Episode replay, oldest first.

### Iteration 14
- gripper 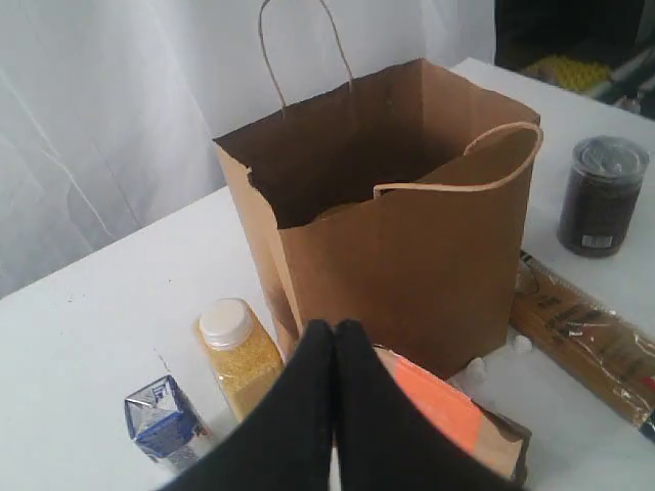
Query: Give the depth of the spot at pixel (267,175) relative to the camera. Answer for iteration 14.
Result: About 456 millimetres.

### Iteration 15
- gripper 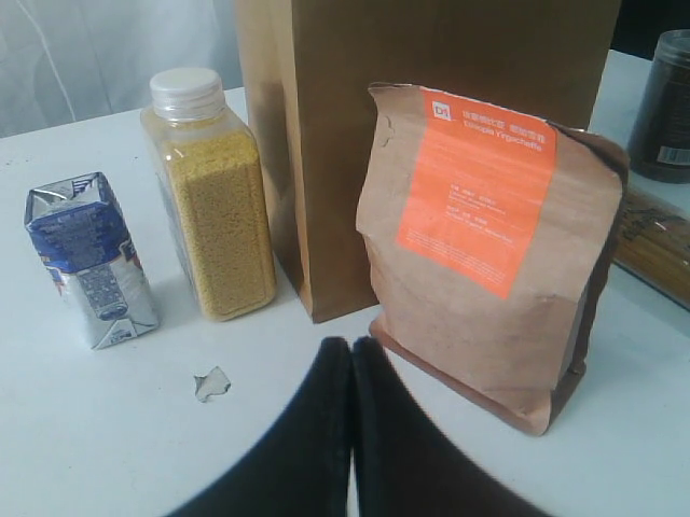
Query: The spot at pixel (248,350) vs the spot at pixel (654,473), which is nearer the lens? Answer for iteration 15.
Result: The spot at pixel (654,473).
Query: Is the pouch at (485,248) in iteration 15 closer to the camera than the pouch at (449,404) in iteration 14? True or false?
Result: True.
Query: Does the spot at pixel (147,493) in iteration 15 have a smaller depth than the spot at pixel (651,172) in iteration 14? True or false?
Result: True.
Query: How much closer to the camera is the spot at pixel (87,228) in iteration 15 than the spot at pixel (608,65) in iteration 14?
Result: 1841 millimetres.
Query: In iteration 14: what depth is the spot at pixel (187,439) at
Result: About 432 millimetres.
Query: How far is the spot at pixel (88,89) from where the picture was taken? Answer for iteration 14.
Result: About 744 millimetres.
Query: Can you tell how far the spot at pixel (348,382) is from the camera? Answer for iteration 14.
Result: About 88 millimetres.
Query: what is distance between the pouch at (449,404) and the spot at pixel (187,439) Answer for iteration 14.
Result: About 230 millimetres.
